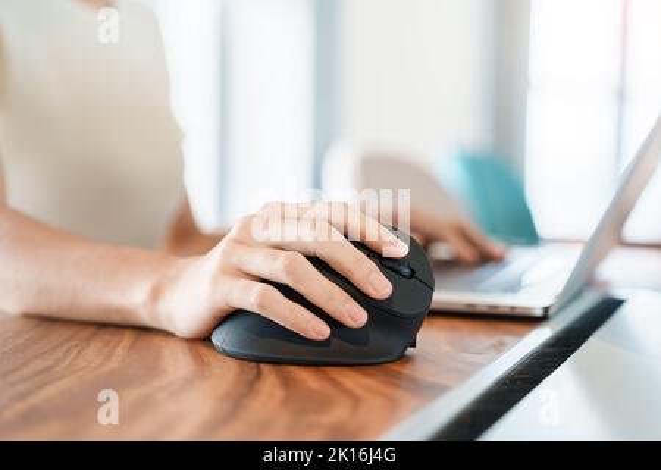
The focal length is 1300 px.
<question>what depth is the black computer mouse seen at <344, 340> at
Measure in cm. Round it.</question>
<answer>About 66 cm.</answer>
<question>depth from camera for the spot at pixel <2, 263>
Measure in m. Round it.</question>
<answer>The depth is 0.81 m.</answer>
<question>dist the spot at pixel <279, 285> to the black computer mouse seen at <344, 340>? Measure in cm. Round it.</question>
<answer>They're about 4 cm apart.</answer>
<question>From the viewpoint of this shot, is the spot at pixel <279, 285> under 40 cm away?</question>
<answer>No.</answer>
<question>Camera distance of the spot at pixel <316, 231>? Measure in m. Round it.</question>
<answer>That's 0.68 m.</answer>
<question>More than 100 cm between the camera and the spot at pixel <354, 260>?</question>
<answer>No.</answer>
